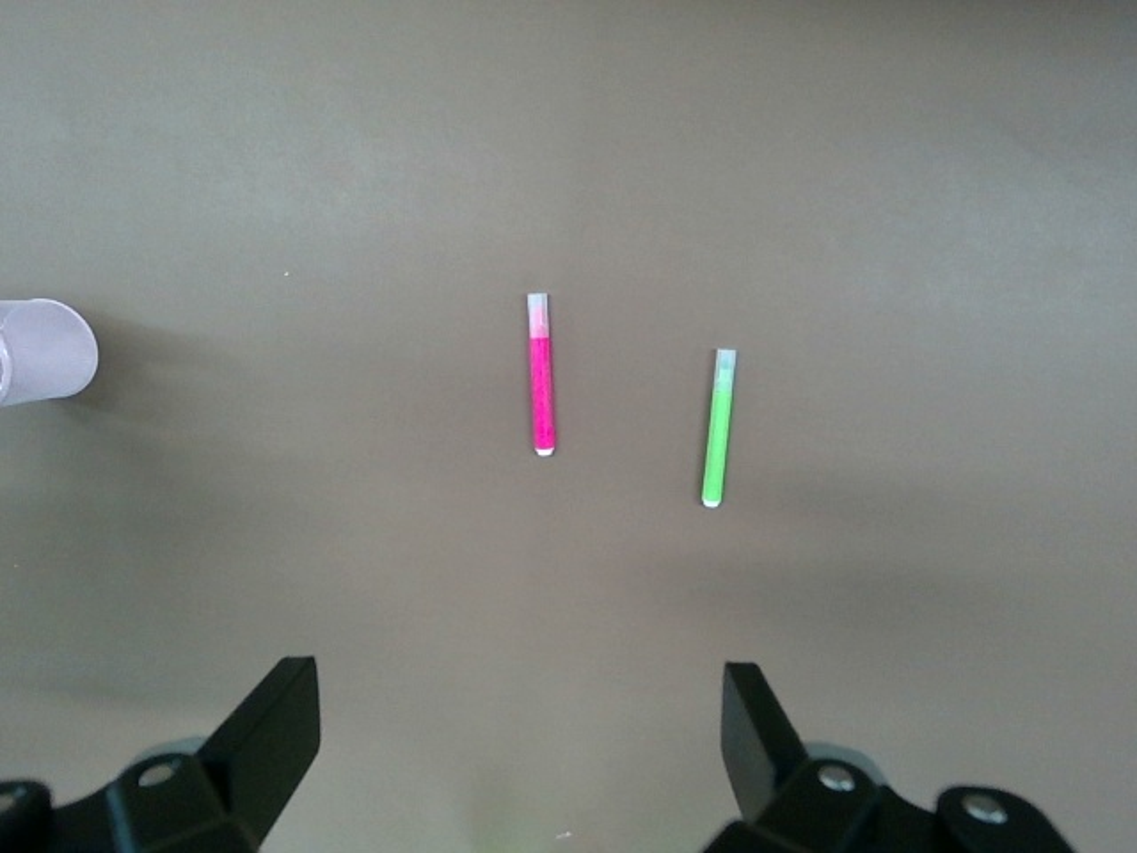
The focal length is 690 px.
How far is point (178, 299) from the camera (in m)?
0.558
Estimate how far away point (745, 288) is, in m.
0.549
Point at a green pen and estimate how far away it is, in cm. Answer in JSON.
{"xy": [723, 363], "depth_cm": 55.5}
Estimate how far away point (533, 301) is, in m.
0.548
